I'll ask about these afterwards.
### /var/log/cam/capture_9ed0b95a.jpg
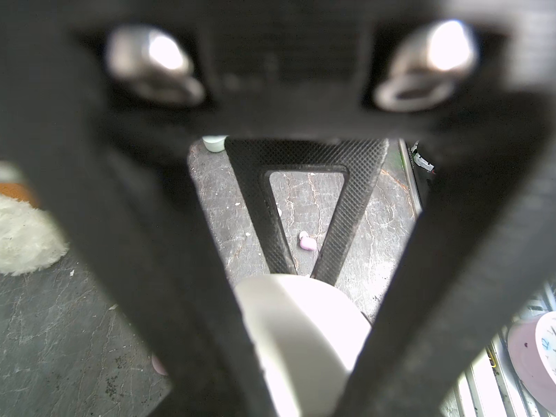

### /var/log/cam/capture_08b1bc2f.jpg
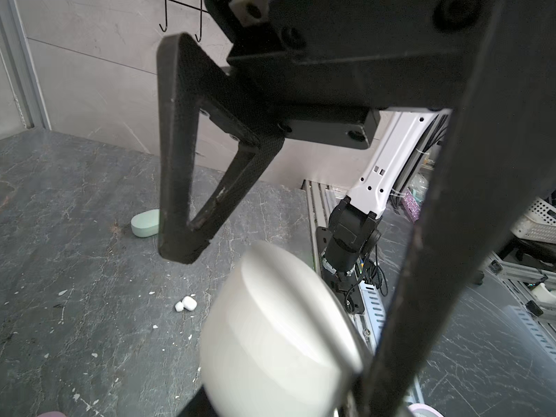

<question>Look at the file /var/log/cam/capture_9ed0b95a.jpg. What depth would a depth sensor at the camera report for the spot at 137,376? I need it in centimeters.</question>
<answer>25.3 cm</answer>
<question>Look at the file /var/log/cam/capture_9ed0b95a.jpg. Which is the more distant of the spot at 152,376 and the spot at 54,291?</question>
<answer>the spot at 54,291</answer>
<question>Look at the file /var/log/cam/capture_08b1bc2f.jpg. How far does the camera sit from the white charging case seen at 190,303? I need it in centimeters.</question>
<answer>35.4 cm</answer>
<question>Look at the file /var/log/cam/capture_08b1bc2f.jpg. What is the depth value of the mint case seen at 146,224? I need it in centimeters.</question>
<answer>42.9 cm</answer>
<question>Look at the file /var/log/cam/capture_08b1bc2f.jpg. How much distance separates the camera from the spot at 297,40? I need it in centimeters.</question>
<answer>6.6 cm</answer>
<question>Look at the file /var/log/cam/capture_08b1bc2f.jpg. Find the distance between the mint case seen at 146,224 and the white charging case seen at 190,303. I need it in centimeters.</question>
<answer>16.4 cm</answer>
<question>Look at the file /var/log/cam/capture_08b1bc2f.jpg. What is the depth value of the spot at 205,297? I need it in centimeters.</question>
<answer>37.8 cm</answer>
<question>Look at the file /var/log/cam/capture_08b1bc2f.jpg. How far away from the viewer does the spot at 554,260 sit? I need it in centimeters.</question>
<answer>84.8 cm</answer>
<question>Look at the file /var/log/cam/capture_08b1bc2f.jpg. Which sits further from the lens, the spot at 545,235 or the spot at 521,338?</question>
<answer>the spot at 545,235</answer>
